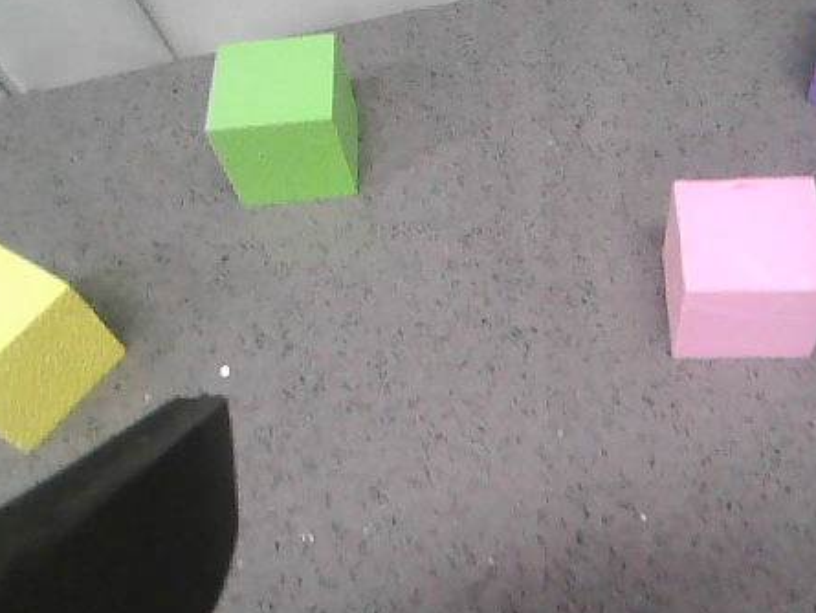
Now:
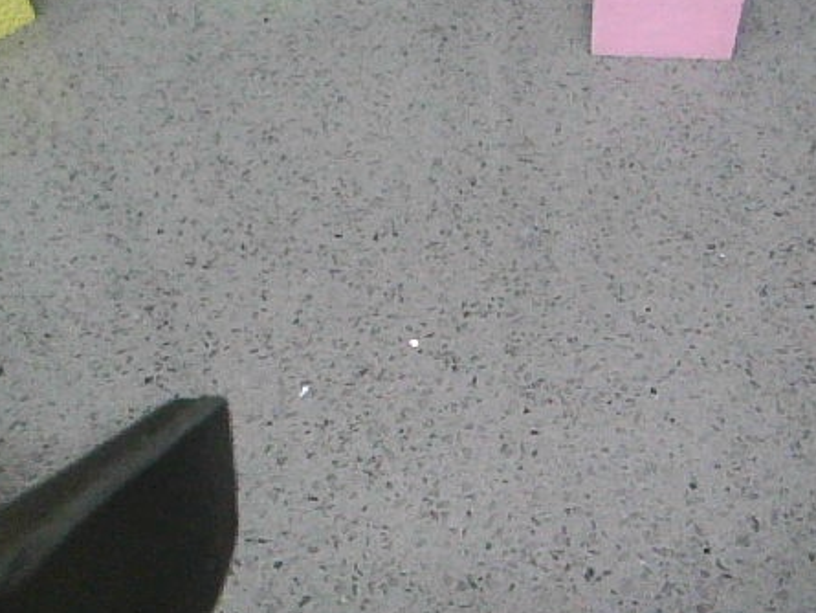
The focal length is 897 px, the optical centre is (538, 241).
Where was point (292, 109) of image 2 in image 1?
[394, 457]
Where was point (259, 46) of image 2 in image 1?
[349, 373]
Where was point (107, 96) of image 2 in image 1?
hidden
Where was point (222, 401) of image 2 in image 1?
on the gripper
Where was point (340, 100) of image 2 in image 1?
[437, 440]
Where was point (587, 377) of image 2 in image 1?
out of view
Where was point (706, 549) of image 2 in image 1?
out of view
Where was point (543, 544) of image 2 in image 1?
out of view
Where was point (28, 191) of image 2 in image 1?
hidden
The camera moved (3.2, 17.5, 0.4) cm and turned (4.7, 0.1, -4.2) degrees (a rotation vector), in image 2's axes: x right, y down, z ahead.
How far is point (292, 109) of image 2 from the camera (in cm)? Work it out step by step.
In image 1: (394, 457)
Lens distortion: small
Without the rotation = (394, 457) rotated by (-4.7, -0.1, 4.2) degrees = (371, 525)
Parallax in y = 525 - 109 = 416 px
Pixels from centre = 525 - 241 = 284 px
Depth = (focal length · move down - pixels from centre · move ahead) / parallax = (897 · 17.5 - 284 · 0.4) / 416 = (15697.5 - 113.6) / 416 = 15583.9 / 416 = 37.5 cm
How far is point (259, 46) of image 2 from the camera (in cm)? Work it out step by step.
In image 1: (349, 373)
Lens distortion: small
Without the rotation = (349, 373) rotated by (-4.7, -0.1, 4.2) degrees = (332, 435)
Parallax in y = 435 - 46 = 389 px
Pixels from centre = 435 - 241 = 194 px
Depth = (focal length · move down - pixels from centre · move ahead) / parallax = (897 · 17.5 - 194 · 0.4) / 389 = (15697.5 - 77.6) / 389 = 15619.9 / 389 = 40.2 cm
